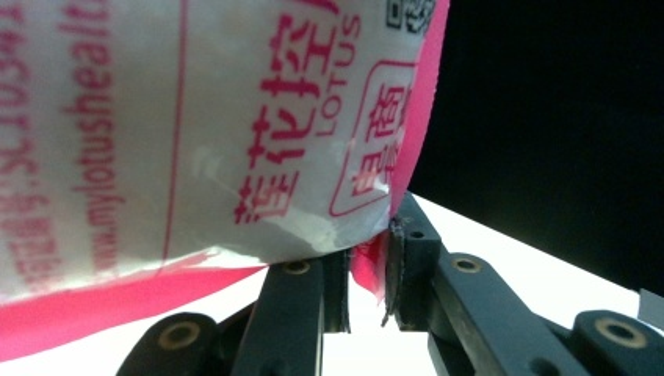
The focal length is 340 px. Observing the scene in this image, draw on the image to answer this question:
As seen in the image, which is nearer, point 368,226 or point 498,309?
point 498,309

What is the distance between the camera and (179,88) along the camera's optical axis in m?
0.04

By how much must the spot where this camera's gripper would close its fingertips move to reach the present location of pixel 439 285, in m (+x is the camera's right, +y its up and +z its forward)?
(0.012, -0.014, -0.042)

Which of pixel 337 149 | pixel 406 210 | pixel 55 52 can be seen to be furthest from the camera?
pixel 406 210

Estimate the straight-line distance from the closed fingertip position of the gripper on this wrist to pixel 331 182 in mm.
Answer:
48

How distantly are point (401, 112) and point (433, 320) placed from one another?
0.05 m

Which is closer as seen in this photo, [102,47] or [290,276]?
[102,47]

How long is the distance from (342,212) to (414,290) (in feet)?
0.08

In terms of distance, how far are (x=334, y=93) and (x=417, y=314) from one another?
5.5cm

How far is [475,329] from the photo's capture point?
5.4 centimetres

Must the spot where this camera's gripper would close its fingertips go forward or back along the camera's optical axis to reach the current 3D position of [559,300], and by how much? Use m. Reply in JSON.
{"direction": "forward", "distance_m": 0.115}

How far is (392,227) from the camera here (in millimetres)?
80

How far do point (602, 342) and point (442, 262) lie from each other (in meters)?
0.03

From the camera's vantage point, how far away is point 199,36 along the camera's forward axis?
0.04 meters

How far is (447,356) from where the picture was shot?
0.224 feet

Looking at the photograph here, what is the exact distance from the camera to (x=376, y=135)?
0.07m

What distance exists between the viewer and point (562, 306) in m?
0.22

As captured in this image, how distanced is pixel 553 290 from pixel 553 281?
0.037 feet

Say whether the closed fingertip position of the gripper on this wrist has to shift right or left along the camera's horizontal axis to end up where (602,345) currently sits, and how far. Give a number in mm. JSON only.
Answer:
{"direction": "right", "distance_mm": 31}

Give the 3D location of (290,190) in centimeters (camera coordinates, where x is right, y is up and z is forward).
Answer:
(-0.7, -0.1, 6.3)

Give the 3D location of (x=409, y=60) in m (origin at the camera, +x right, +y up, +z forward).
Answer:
(0.014, 0.023, 0.061)

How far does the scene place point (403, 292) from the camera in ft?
0.25

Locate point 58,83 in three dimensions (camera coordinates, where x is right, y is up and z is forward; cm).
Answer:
(-3.3, 1.2, 4.0)

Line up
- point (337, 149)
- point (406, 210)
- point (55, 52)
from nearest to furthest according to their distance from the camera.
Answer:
point (55, 52)
point (337, 149)
point (406, 210)

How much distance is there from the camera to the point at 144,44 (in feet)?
0.14
